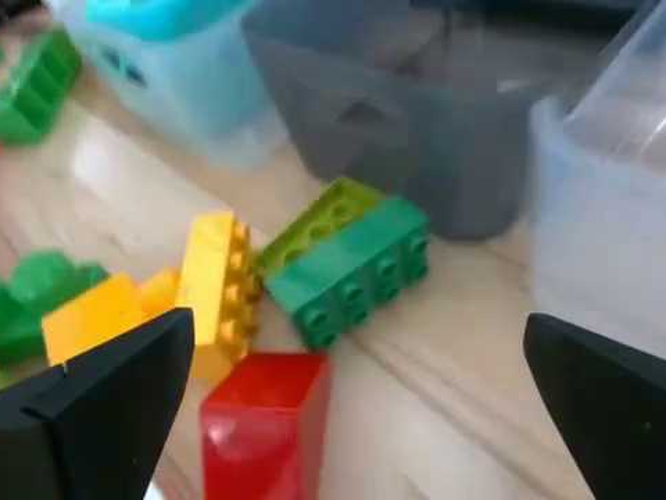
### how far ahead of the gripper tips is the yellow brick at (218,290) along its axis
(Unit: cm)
6.2 cm

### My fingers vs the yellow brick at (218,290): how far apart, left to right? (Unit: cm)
Left: 5.0 cm

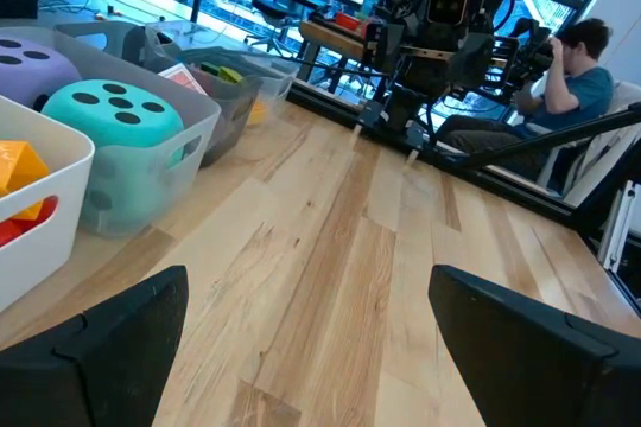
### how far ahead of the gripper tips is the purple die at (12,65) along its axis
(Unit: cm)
18.4 cm

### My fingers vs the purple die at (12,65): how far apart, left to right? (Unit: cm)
Left: 19.5 cm

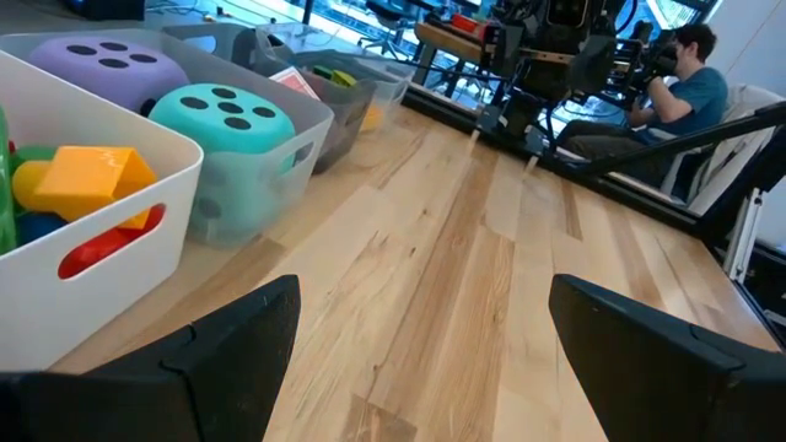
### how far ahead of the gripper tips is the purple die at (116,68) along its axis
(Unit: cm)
18.6 cm

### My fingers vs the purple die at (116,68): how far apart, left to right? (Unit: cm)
Left: 19.8 cm

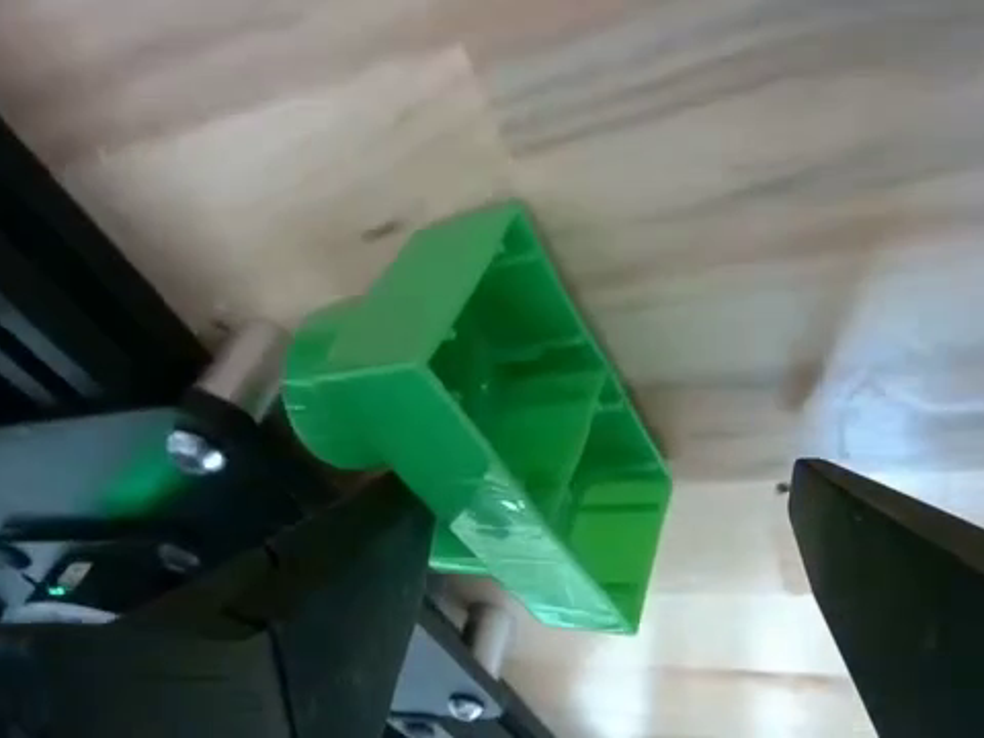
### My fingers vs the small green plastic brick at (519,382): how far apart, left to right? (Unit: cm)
Left: 1.7 cm

